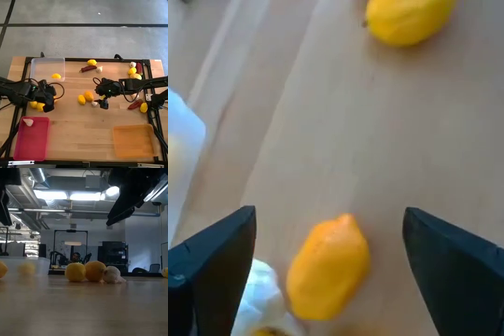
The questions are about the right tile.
1. how far is the orange lemon-like fruit near <327, 267> in front of gripper along the direction its pointing
Measure in cm. No need to be exact. Return JSON.
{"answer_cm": 7}
2. The orange lemon-like fruit near <327, 267>: how far above or below the gripper axis, as the wrist camera sees it? Measure in cm. No need to be exact. Return JSON. Count up as positive.
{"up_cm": -7}
